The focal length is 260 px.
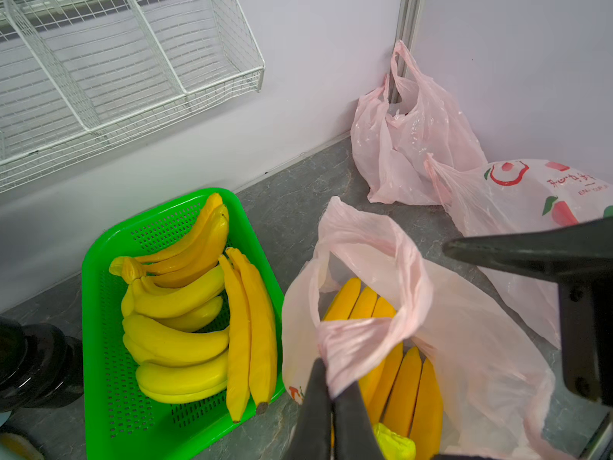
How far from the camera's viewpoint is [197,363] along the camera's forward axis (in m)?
0.37

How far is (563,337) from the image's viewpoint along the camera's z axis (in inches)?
4.38

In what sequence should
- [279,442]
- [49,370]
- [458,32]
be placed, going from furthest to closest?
1. [458,32]
2. [49,370]
3. [279,442]

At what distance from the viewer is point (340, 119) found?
0.71m

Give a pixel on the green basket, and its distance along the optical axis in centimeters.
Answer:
(92, 317), 40.3 centimeters

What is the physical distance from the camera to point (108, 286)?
1.510 feet

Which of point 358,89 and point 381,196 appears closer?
point 381,196

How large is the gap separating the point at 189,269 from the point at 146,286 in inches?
2.69

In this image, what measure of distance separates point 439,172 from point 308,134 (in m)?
0.35

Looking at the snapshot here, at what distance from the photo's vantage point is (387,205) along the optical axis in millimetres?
584

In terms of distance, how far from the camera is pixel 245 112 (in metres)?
0.57

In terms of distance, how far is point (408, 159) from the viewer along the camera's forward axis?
0.59 m

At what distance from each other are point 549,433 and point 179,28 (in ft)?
2.60

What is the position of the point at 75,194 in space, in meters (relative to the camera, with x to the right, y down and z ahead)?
(-0.416, -0.061, 0.500)

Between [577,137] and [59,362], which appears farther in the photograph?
[577,137]

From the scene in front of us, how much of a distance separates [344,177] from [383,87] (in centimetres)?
27.2

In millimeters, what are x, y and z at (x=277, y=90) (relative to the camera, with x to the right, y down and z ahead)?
(-62, -288, 570)

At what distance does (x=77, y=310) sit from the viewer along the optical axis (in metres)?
0.52
